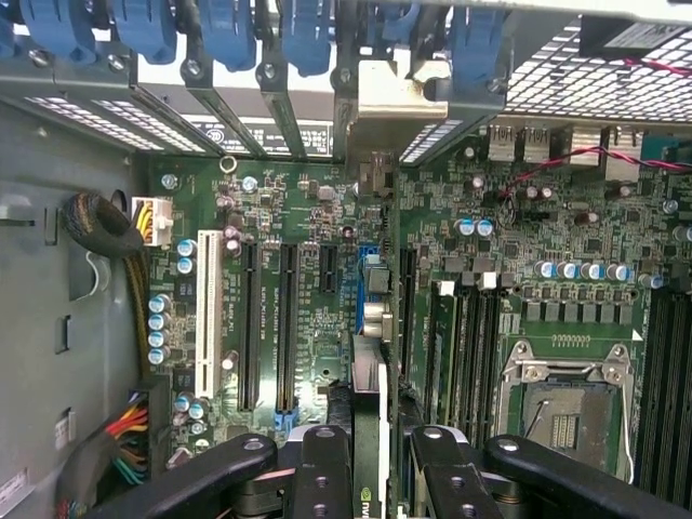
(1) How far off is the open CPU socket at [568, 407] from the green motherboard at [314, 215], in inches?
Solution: Approximately 6.9 in
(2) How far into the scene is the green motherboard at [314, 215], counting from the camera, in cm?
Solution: Approximately 22.5 cm
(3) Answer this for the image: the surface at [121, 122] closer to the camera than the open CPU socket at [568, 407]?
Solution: Yes
